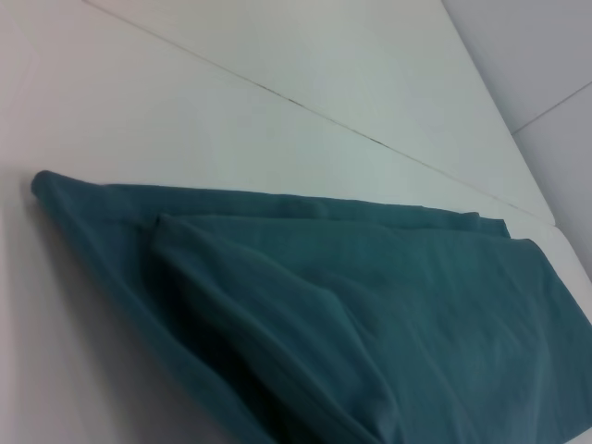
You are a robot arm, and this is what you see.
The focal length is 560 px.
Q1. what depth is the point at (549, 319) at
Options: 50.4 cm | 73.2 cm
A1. 50.4 cm

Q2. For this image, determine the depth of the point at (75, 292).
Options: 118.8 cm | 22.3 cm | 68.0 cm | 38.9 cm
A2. 22.3 cm

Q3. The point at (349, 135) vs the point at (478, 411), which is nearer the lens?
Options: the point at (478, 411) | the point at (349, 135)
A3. the point at (478, 411)

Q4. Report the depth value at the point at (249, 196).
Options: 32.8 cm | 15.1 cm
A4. 32.8 cm

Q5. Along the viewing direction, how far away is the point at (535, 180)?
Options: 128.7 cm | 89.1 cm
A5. 89.1 cm

